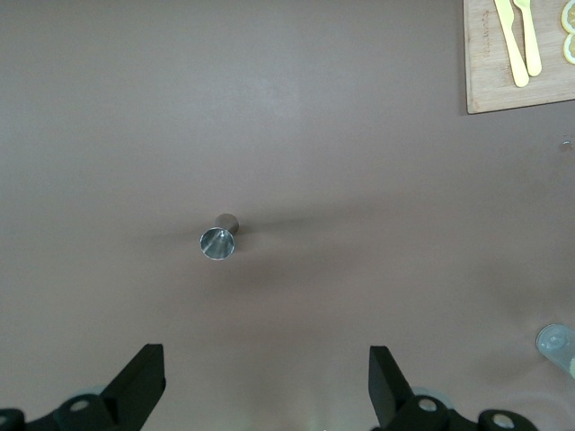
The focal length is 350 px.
(1) Should the TCP slide left or right to align with the jigger at (216, 242)?
Solution: Left.
(2) How far ahead, along the approach direction, is the jigger at (216, 242) from the gripper fingers?
Solution: 33.4cm.
